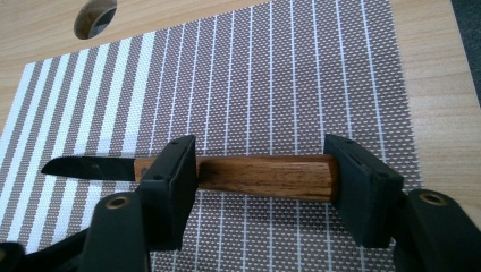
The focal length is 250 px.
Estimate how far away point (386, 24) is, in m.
0.13
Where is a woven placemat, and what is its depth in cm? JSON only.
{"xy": [275, 74], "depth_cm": 14.1}
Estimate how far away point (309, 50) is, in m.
0.14
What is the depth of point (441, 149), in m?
0.10
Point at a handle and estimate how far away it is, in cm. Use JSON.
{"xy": [290, 177], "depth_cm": 8.6}
